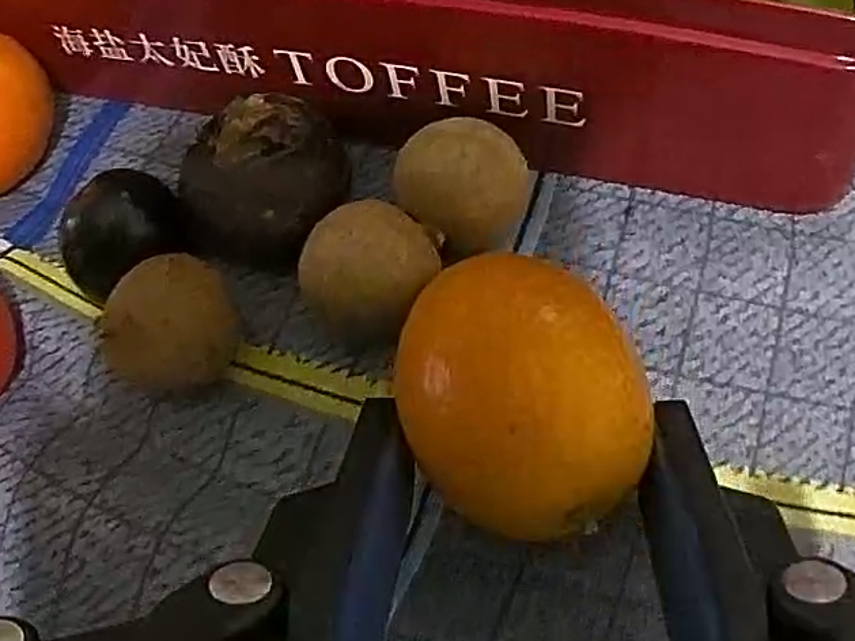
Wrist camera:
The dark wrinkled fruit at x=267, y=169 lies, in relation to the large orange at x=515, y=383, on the left side of it in the image.
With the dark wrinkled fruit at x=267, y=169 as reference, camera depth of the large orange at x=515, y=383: closer.
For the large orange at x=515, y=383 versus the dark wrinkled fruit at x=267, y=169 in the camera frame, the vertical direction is down.
